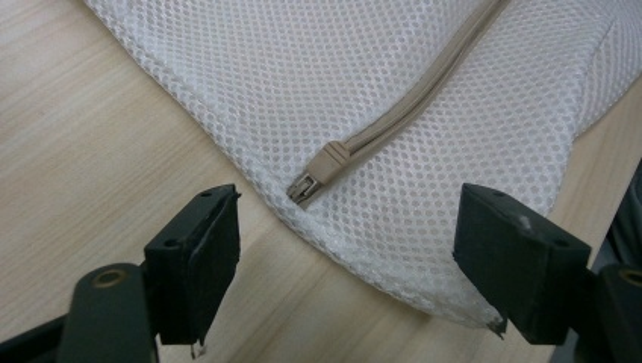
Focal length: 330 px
Looking through the camera, the spot at 620,174 is about 14.4 centimeters away.
The spot at 309,250 appears at a camera distance of 12.0 centimeters.
Looking through the camera, the spot at 455,150 is about 13.6 centimeters away.
Seen from the camera, the spot at 545,127 lies at a depth of 13.2 centimeters.
